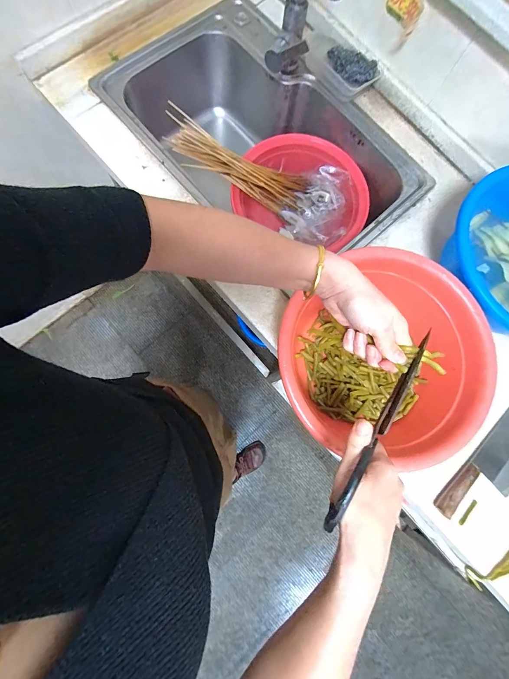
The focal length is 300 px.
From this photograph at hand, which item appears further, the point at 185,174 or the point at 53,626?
the point at 185,174

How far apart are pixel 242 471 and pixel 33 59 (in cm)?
130.2

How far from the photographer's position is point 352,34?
2.173 ft

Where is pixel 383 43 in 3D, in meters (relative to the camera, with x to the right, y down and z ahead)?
(0.272, -0.625, 0.635)

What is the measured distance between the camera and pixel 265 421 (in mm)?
1329

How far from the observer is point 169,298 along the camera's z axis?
1374mm

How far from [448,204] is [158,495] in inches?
30.63

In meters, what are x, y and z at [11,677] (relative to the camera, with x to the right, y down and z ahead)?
(-0.108, 0.150, 0.134)

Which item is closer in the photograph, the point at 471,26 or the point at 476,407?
the point at 476,407

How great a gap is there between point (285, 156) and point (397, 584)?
1.599 m

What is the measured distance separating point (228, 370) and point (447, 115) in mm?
1079

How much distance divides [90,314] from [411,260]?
1310 millimetres

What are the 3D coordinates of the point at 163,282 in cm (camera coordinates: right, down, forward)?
(-41.4, -25.9, 136.4)

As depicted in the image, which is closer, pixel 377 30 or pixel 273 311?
pixel 273 311

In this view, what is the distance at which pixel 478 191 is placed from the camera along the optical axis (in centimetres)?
51.7

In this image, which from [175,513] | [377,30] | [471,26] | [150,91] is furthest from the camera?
[150,91]

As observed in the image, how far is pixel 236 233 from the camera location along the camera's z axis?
0.291m

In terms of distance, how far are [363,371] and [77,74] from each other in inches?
33.32

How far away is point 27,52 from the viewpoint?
1.955 ft

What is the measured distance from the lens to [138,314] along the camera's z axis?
1361mm

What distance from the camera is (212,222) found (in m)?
0.283

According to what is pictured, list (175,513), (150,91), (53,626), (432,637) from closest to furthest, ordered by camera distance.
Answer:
(53,626) < (175,513) < (150,91) < (432,637)

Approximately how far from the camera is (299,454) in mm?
1330
